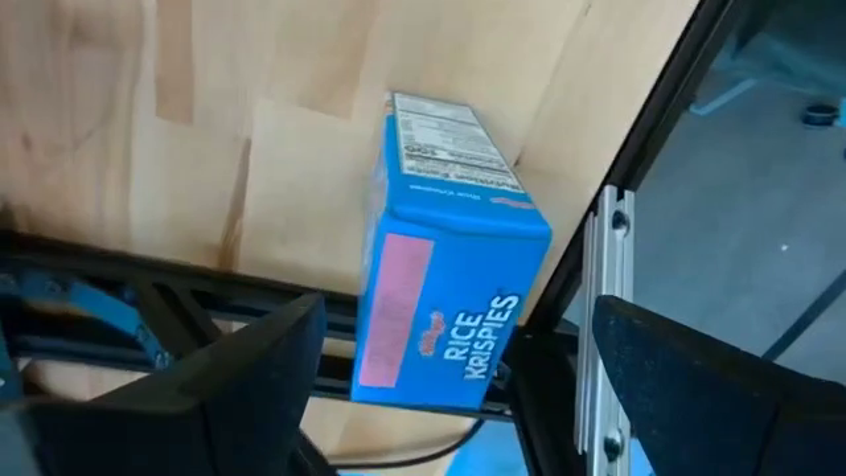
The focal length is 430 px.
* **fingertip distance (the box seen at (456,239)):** 2.0 centimetres
